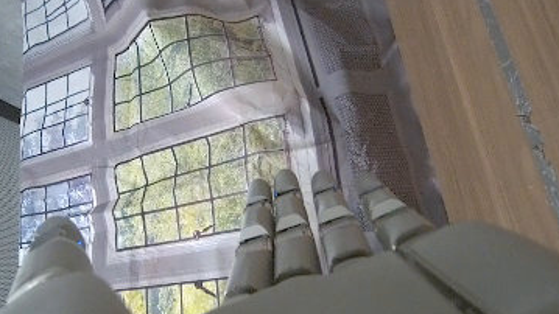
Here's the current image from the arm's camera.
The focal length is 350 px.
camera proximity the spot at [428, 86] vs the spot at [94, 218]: the spot at [428, 86]
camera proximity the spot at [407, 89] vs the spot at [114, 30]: the spot at [407, 89]
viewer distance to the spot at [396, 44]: 64.1 cm
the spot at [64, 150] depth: 69.0 cm
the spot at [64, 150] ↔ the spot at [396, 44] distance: 67.0 cm
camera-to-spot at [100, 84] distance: 70.7 cm
